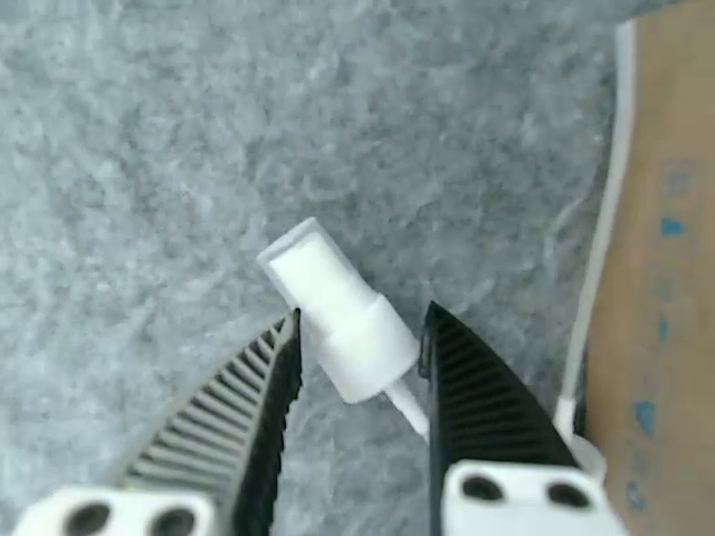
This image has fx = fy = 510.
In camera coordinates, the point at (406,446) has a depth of 13.6 centimeters.
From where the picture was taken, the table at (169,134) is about 12.2 centimeters away.
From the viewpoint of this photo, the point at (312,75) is 12.1 centimeters away.
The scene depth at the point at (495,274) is 13.6 centimeters.
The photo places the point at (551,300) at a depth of 13.9 centimeters.
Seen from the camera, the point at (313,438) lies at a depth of 13.2 centimeters.
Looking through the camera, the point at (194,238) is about 12.8 centimeters away.
